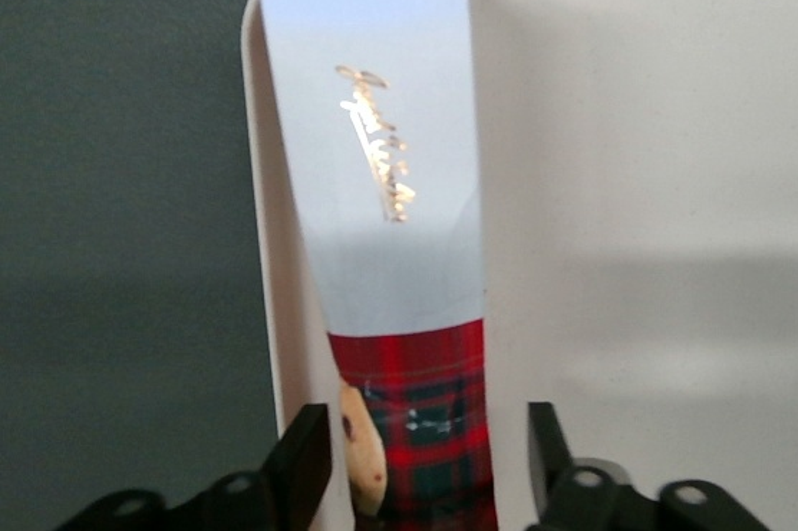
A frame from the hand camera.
Lining the jaws up with the red cookie box near (379, 175) requires a translation of 0.1 inches to the left and 2.9 inches up.
Lining the jaws up with the pale tray near (688, 175) requires a translation of 3.5 inches to the right and 2.7 inches up.
The estimated depth of the red cookie box near (379, 175) from the camera is 4.1 inches.
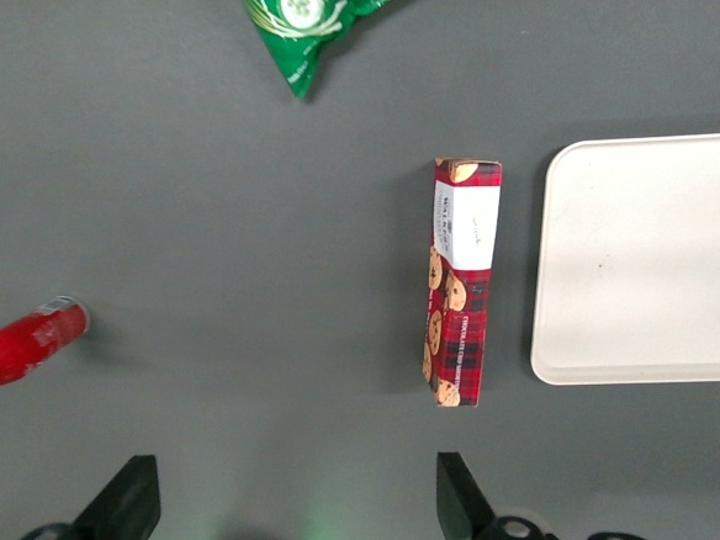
The estimated depth of the red bottle near (6, 355) from the camera is 17.1 inches.
